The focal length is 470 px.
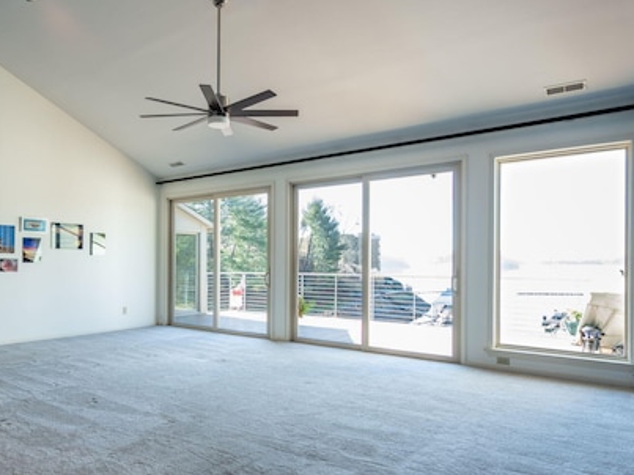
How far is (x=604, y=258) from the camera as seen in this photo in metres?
5.35

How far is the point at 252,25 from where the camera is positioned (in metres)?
4.61

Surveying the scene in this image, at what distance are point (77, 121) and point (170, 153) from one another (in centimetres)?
152

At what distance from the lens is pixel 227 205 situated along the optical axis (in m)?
7.87

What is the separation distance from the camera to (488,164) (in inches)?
227

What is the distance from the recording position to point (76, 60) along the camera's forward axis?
5548mm

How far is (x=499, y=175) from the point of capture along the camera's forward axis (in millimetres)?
5803

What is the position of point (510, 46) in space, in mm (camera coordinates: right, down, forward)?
(1655, -1673, 4532)

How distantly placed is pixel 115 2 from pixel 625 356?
6.19 metres

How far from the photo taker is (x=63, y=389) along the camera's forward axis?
3943mm

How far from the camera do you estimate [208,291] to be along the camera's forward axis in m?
7.98

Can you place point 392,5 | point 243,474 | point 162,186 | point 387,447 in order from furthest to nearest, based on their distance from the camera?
point 162,186
point 392,5
point 387,447
point 243,474

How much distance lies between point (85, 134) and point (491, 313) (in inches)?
251

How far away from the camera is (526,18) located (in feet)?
13.8

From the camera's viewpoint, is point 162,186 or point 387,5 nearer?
point 387,5

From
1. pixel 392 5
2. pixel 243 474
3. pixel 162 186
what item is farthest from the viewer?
pixel 162 186

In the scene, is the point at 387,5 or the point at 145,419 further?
the point at 387,5

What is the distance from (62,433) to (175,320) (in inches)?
214

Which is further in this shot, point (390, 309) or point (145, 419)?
point (390, 309)

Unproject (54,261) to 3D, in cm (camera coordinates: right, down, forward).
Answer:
(-401, 37, 659)

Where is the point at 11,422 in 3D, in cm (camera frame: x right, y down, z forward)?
(-224, 136, 306)

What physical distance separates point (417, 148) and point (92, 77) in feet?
14.1

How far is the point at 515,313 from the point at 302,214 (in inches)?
122
